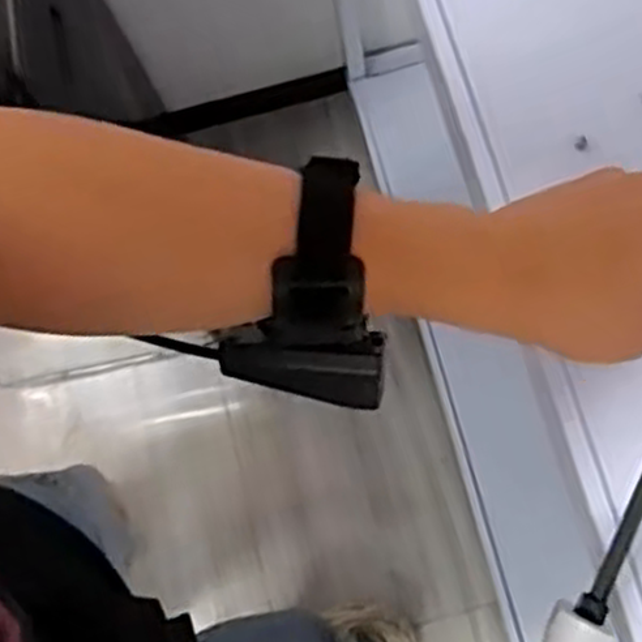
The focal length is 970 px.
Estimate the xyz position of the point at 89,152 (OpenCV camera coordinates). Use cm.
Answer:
(-8.4, -6.3, 35.8)

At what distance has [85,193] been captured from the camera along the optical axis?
0.357 m

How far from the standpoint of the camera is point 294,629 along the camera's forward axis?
3.716 ft

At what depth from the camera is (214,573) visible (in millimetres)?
1350

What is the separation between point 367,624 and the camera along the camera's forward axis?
1.231 metres

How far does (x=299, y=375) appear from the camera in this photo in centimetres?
41.0

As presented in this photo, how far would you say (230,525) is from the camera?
1.416m

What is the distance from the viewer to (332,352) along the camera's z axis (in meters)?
0.406

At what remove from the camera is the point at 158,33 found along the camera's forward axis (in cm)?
109.7

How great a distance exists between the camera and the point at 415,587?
4.635 feet
